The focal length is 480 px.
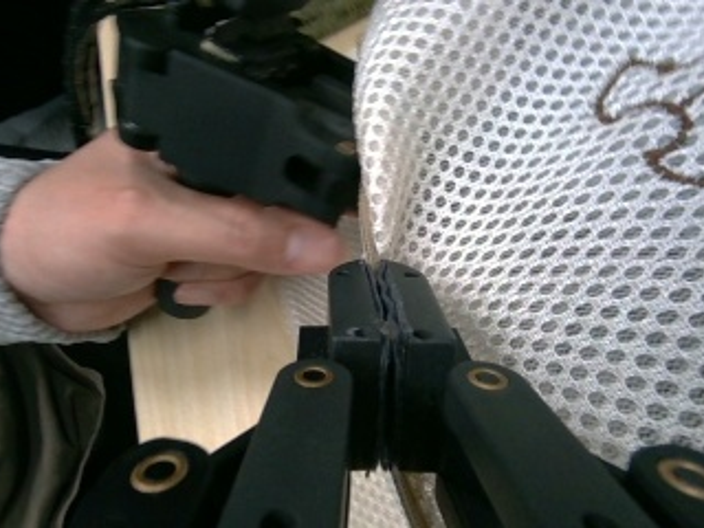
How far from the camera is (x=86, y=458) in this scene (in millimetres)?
317

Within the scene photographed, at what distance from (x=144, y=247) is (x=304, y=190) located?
5.9 cm

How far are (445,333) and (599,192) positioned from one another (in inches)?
2.80

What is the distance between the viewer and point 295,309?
0.700 ft

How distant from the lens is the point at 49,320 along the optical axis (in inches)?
7.49

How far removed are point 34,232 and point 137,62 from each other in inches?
3.10

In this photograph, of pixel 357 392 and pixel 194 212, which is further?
pixel 194 212

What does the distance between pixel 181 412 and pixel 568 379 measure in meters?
0.173

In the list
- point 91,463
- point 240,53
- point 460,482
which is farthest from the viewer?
point 91,463

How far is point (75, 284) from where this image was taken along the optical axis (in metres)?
0.166

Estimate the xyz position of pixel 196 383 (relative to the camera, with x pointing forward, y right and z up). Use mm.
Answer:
(217, -72, -55)

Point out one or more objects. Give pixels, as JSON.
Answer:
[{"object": "mesh", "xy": [610, 221]}]

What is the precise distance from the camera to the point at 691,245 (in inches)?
3.75

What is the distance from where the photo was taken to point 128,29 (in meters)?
0.125

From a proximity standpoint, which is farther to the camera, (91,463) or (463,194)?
(91,463)

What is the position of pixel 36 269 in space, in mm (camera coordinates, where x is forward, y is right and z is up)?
(165, -114, -2)

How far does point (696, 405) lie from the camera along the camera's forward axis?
0.088 metres

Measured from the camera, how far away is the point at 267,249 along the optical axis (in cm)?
15.0
